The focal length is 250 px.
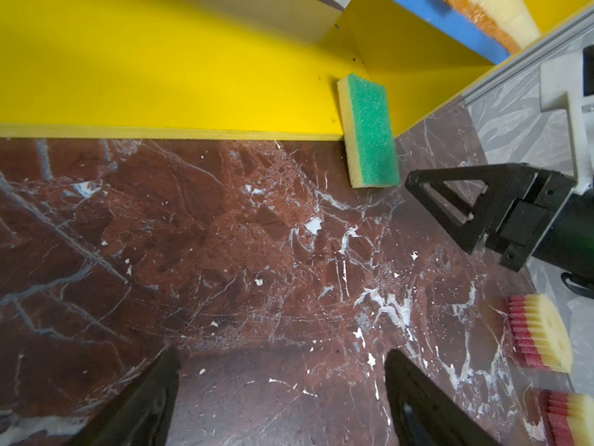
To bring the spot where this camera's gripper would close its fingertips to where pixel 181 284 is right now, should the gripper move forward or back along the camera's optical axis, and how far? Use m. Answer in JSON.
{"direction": "forward", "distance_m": 0.063}

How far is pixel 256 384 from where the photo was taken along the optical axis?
166 millimetres

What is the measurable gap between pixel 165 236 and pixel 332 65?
0.285m

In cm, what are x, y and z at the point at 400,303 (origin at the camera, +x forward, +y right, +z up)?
(27.9, 11.1, -8.1)

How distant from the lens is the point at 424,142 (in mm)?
446

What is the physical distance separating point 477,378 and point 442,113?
1.517ft

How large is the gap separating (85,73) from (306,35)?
0.812ft

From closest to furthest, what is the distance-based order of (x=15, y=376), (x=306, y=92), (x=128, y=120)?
(x=15, y=376)
(x=128, y=120)
(x=306, y=92)

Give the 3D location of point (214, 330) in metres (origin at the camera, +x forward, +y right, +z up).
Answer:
(0.161, -0.054, -0.066)

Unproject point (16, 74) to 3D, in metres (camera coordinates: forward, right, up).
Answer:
(0.129, -0.156, 0.078)

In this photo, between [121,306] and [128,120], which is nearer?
[121,306]

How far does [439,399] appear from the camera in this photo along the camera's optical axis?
71 millimetres

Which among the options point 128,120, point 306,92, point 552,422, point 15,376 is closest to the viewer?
point 15,376

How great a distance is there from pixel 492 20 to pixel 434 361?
0.294 m

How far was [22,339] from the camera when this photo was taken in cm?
11.0

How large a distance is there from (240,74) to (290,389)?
0.247 m

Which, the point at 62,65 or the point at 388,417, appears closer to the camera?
the point at 62,65

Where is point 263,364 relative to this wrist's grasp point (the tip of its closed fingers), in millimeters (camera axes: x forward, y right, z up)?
(79, -17, -42)

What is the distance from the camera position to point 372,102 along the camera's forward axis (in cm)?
30.3

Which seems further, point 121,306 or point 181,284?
point 181,284

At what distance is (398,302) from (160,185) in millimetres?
253

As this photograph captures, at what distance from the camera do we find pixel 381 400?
0.224 metres

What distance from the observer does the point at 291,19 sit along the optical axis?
11.76 inches

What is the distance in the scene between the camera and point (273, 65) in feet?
0.837

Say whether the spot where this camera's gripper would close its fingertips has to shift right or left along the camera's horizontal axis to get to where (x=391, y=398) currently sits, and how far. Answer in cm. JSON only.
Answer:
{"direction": "right", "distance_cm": 4.1}

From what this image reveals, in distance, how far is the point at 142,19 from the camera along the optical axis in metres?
0.184

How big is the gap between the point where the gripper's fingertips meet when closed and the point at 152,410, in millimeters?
43
